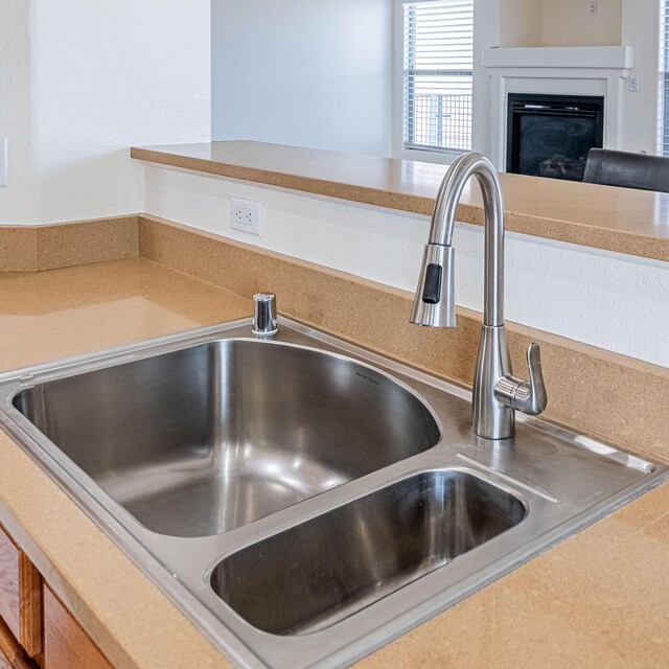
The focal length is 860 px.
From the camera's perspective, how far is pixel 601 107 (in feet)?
17.6

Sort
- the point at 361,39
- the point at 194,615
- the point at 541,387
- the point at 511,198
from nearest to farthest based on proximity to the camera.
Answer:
1. the point at 194,615
2. the point at 541,387
3. the point at 511,198
4. the point at 361,39

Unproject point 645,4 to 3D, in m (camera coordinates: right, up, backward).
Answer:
(1.85, 1.96, -5.11)

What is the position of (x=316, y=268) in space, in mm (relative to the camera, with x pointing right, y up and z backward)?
(-30, 107, -1386)

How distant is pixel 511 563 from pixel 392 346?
0.55m

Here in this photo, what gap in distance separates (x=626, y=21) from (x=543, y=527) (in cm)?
515

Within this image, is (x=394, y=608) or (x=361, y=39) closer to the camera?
(x=394, y=608)

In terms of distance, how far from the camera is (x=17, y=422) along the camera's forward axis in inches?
40.4

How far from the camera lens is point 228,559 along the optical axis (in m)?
0.75

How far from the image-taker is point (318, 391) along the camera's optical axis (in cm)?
127

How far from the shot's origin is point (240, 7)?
5.82 meters

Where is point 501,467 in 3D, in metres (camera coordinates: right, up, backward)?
(0.17, -0.14, -0.90)

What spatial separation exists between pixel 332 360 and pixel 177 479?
11.2 inches

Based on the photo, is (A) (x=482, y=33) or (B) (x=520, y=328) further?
(A) (x=482, y=33)

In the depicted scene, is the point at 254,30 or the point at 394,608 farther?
the point at 254,30

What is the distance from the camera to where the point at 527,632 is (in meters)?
0.63

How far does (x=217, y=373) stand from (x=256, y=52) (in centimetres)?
508

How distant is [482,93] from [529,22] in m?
0.63

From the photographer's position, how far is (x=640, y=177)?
213 cm

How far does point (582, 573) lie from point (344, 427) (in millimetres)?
568

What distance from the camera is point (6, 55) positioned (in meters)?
1.66

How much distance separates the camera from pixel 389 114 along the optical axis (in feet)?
23.1

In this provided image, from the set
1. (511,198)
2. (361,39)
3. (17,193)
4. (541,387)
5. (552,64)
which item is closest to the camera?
(541,387)
